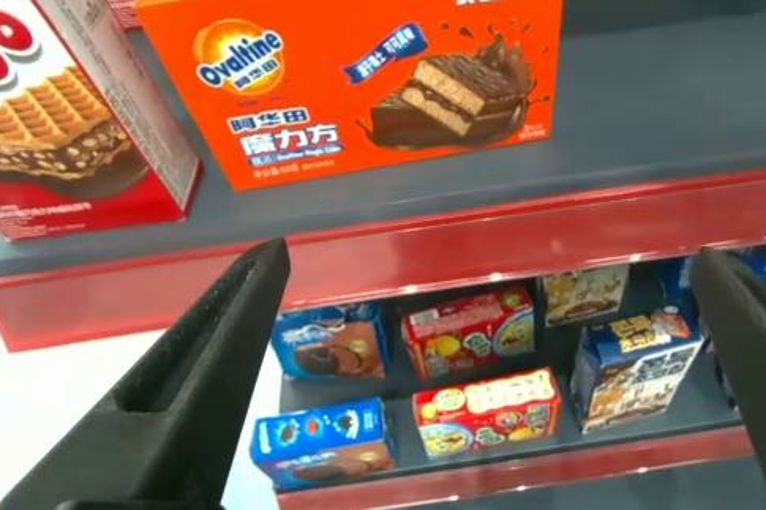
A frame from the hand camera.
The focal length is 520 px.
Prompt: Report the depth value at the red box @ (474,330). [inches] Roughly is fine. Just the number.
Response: 21

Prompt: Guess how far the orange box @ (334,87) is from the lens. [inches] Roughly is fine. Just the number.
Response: 8

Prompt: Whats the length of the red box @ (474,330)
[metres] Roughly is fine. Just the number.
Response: 0.14

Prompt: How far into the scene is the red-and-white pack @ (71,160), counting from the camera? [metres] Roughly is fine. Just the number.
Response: 0.19

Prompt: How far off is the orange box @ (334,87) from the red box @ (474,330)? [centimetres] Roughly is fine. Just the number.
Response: 38

